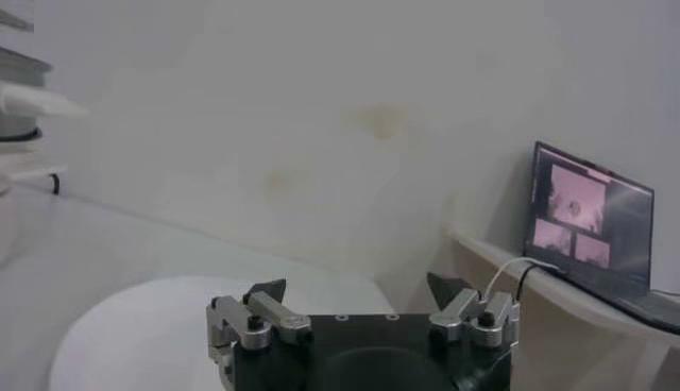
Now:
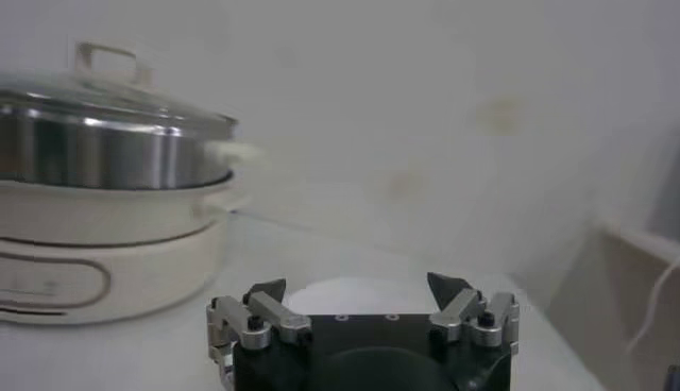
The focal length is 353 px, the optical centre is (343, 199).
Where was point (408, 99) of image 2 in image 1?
[288, 91]
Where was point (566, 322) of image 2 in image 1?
hidden
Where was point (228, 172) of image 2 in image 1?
[33, 131]
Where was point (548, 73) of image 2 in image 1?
[420, 91]
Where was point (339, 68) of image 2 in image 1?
[215, 44]
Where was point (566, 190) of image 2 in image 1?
[427, 201]
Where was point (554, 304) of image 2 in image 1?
[410, 307]
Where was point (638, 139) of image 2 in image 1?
[484, 162]
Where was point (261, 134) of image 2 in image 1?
[109, 103]
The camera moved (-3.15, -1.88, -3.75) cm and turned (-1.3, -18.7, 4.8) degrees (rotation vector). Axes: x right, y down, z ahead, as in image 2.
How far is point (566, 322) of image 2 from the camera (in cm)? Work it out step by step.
In image 1: hidden, so can't triangulate
Depth by eye ≈ 76.0 cm
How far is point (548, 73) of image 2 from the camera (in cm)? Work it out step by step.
In image 1: (420, 91)
Lens distortion: small
With the camera's turn undone = (420, 91) rotated by (1.3, 18.7, -4.8) degrees = (544, 55)
Disparity in y = 55 - 73 = -18 px
Pixels from centre = 55 - 199 = -144 px
Depth = (focal length · move down - pixels from centre · move ahead) / disparity = (353 · (-1.88) - (-144) · (-3.75)) / (-18) = (-663.64 - 540) / (-18) = -1203.64 / (-18) = 66.9 cm
